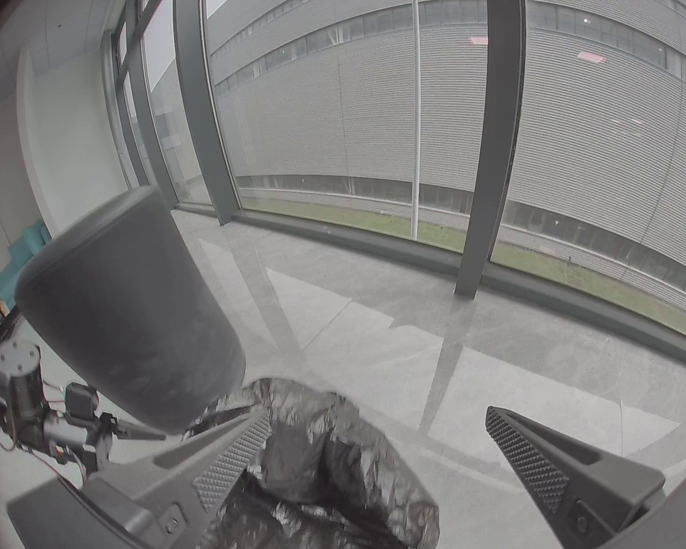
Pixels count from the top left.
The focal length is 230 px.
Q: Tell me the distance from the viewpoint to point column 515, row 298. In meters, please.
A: approximately 0.588 meters
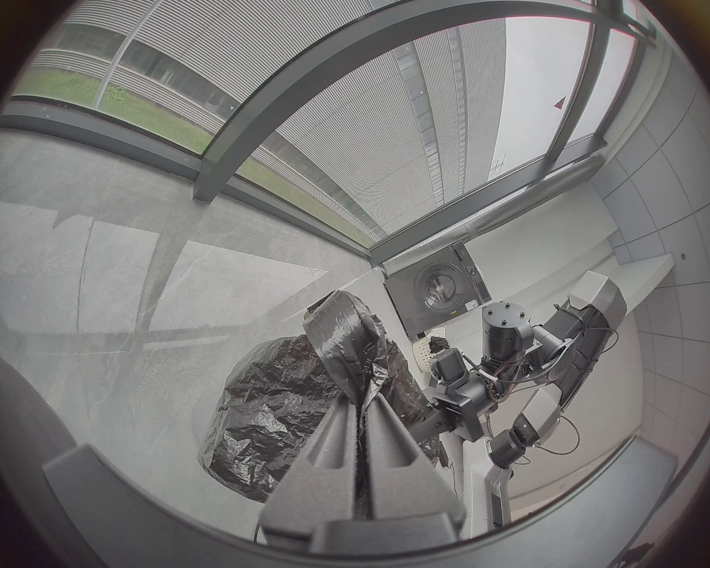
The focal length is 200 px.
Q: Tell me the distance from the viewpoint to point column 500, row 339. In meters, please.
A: approximately 0.186 meters
